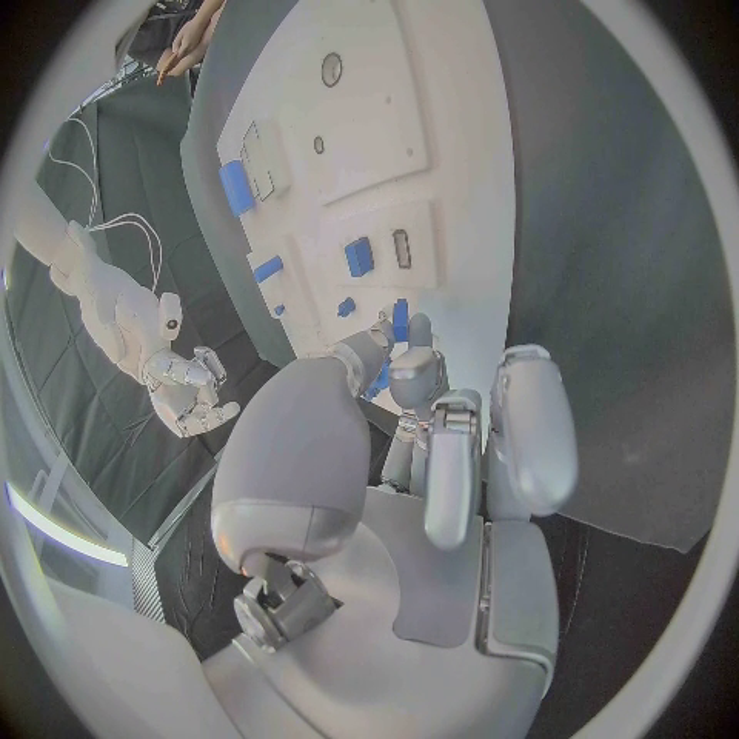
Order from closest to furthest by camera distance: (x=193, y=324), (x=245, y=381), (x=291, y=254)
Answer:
(x=291, y=254) < (x=193, y=324) < (x=245, y=381)

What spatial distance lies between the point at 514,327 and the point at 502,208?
70 millimetres

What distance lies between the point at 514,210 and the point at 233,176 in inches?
12.64

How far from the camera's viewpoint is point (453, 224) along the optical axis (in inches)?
4.62

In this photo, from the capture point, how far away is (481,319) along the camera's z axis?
14.2 centimetres

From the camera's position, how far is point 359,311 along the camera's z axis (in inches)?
8.93

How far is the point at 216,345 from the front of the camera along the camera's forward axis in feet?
3.167

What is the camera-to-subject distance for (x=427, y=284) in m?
0.148

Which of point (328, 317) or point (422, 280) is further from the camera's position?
point (328, 317)

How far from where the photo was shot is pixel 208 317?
89.1cm

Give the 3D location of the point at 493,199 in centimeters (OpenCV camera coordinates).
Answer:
(7.1, -8.2, 9.4)

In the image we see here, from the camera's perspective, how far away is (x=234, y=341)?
107.5cm

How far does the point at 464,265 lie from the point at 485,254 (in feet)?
0.056

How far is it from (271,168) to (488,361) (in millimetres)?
256

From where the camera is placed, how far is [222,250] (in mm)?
434

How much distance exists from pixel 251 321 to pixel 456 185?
0.626 m

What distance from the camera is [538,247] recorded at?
9.5 cm

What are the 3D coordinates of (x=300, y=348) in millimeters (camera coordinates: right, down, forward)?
(-145, -39, 399)

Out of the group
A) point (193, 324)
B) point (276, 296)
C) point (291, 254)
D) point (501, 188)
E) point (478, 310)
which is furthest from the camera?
point (193, 324)

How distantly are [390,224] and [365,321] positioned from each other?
0.102 metres

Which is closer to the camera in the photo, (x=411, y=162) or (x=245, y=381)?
(x=411, y=162)

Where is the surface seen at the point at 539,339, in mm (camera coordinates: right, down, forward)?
(122, -20, 123)

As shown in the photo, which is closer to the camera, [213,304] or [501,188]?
[501,188]
